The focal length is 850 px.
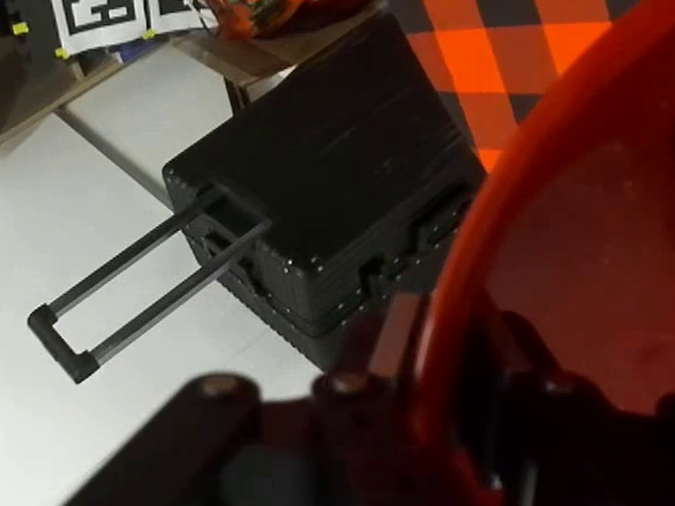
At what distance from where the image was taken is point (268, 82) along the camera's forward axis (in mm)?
1791

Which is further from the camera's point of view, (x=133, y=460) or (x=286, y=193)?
(x=286, y=193)

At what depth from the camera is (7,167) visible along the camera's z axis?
2.096 meters

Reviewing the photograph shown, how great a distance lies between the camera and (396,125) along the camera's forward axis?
5.058ft

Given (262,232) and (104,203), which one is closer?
(262,232)

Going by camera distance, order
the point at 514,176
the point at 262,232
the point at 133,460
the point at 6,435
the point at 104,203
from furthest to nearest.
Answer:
1. the point at 104,203
2. the point at 6,435
3. the point at 262,232
4. the point at 514,176
5. the point at 133,460

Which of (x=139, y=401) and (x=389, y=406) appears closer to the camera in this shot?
(x=389, y=406)

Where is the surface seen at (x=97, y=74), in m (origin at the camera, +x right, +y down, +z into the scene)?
(-0.618, -0.461, 2.137)

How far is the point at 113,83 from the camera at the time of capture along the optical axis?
87.76 inches

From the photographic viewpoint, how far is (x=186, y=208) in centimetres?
155.6

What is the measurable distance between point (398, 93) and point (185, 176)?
42.4 cm

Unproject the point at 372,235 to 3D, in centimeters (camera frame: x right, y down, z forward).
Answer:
(5.7, -3.0, 145.3)

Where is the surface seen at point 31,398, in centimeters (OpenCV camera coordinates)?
(-64.6, 30.8, 174.7)

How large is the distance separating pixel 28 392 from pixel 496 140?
1.468m

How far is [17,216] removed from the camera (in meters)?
2.016

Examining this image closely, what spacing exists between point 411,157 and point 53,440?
0.915 metres

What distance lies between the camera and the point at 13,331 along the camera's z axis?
6.045 feet

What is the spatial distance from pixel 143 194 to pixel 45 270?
291 mm

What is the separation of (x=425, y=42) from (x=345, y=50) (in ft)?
3.762

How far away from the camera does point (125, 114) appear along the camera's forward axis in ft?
7.080

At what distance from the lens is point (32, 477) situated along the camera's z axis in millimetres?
1646

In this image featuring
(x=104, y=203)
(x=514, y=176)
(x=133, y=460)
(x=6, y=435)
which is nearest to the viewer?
(x=133, y=460)
